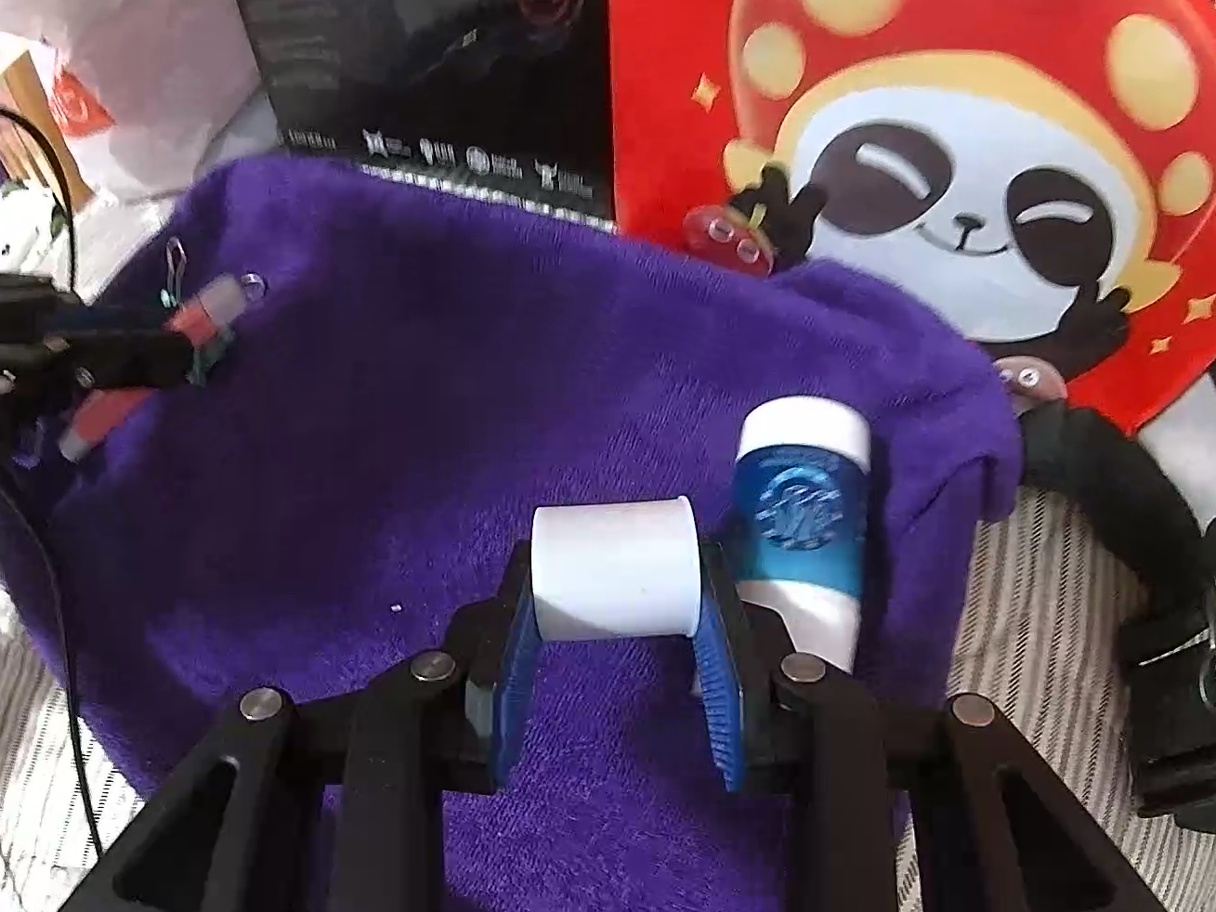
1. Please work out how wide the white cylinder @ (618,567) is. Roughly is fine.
3 cm.
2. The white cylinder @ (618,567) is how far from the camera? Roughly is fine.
10 cm.
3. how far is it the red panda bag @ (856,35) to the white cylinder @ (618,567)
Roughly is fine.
13 cm.
